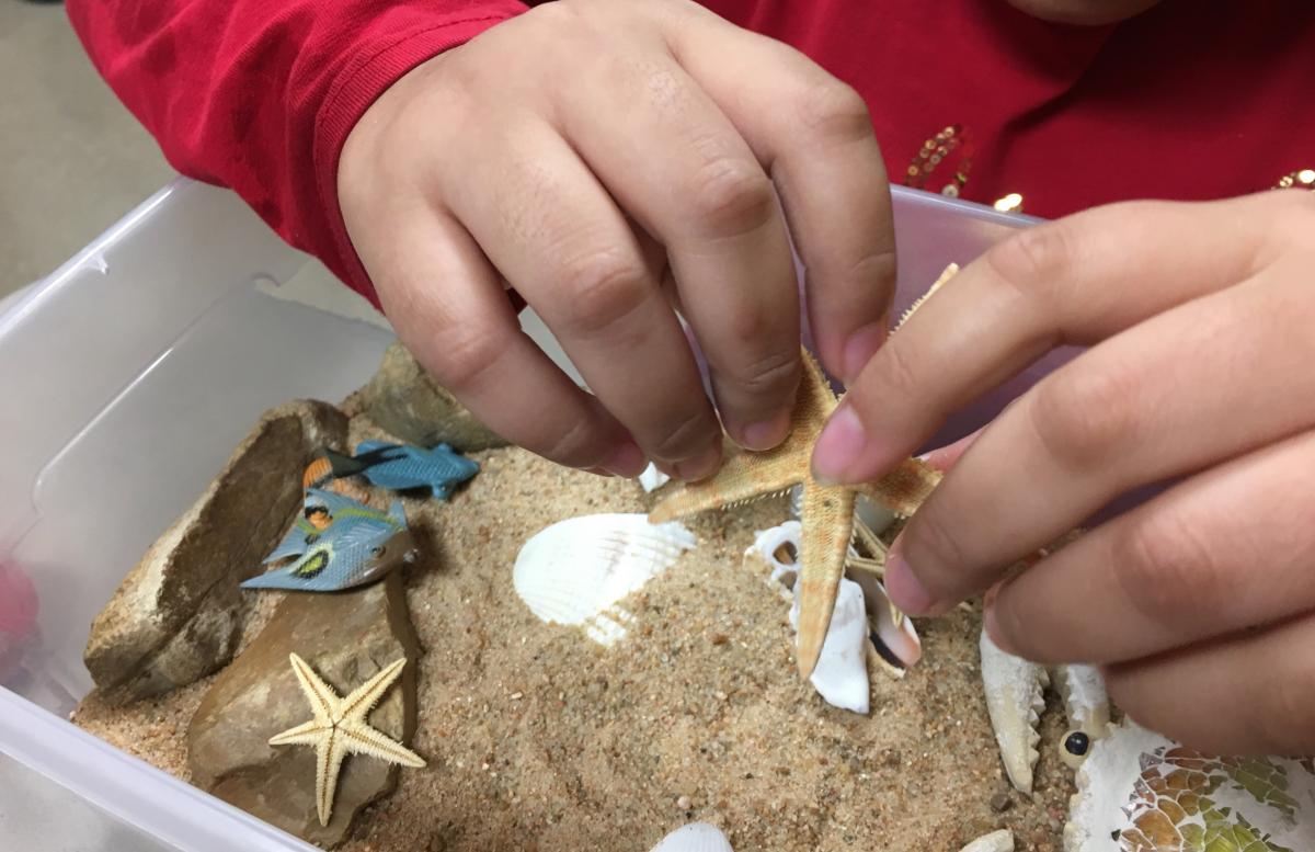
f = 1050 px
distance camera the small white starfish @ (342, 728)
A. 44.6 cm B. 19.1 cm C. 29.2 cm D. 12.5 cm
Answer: B
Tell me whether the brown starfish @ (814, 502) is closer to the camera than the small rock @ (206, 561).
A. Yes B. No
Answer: A
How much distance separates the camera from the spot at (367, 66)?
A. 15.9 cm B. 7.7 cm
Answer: A
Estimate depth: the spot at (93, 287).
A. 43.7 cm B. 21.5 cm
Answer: B
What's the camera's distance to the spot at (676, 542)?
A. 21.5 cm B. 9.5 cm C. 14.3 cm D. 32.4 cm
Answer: A
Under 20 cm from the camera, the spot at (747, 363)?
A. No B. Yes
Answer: B
